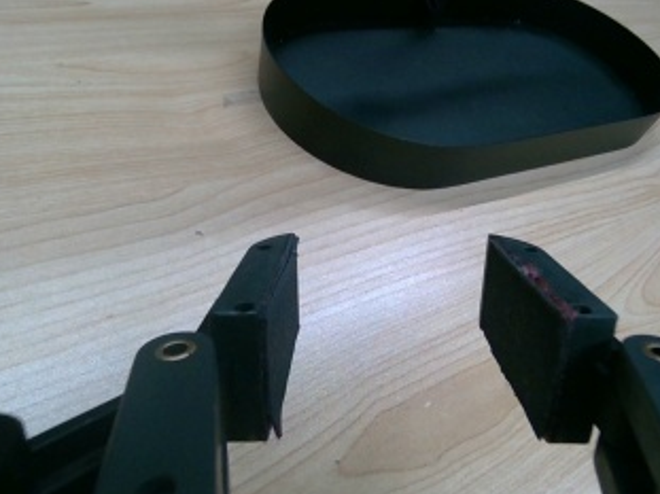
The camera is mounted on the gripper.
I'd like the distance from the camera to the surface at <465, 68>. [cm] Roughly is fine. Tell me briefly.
That's 31 centimetres.

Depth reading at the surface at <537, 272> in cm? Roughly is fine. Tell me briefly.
The camera is 8 centimetres from the surface at <537, 272>.

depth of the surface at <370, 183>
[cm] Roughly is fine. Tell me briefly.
About 23 centimetres.

